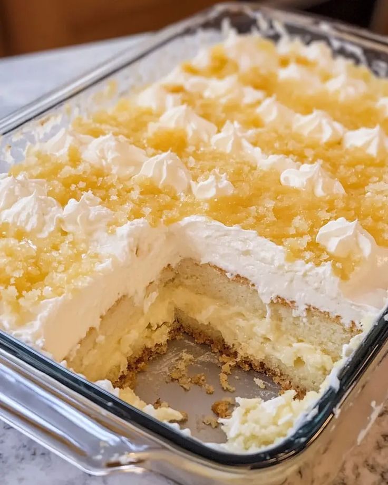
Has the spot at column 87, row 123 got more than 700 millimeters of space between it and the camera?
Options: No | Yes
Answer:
No
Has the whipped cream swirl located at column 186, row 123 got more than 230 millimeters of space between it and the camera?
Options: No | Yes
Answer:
Yes
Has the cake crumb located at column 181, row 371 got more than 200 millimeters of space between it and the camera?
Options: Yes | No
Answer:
Yes
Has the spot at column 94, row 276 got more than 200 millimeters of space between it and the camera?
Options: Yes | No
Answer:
Yes
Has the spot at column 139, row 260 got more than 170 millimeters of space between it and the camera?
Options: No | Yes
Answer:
Yes
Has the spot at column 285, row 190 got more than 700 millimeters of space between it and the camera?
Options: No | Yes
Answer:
No
